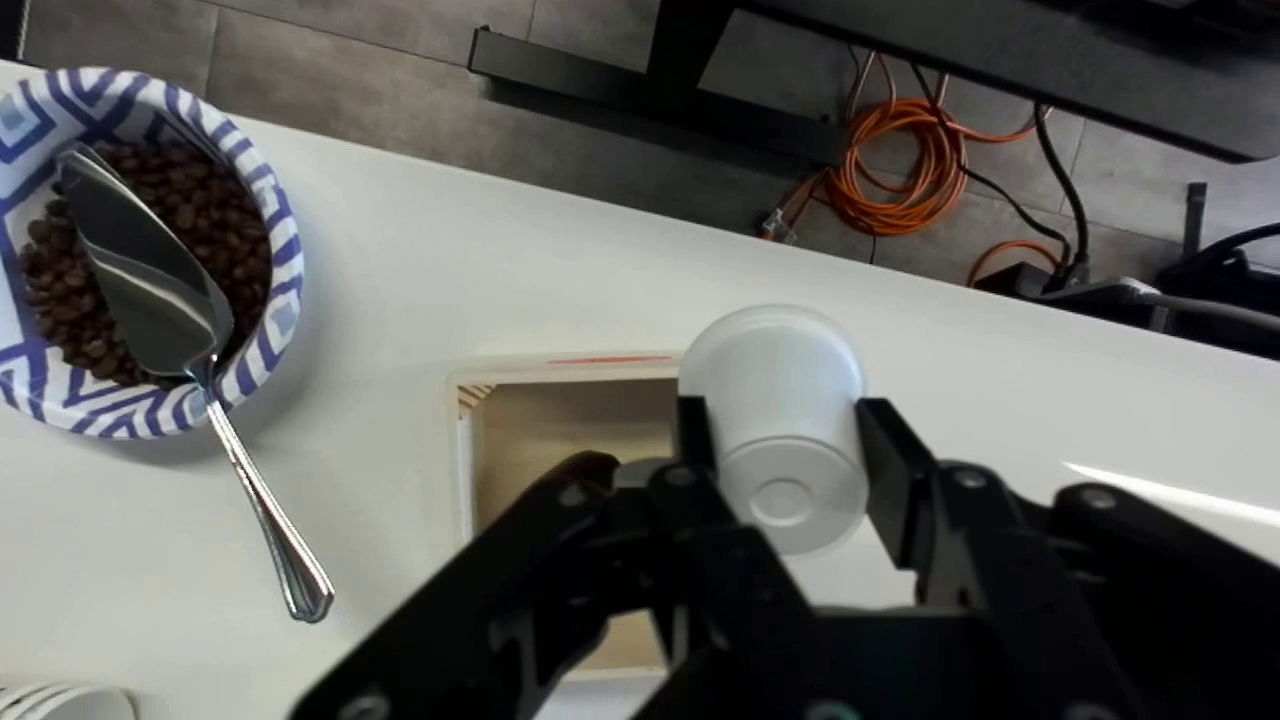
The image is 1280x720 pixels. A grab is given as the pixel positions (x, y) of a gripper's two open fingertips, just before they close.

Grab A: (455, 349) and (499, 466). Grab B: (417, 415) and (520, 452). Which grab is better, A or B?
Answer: B

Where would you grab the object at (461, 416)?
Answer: [[438, 441], [501, 440]]

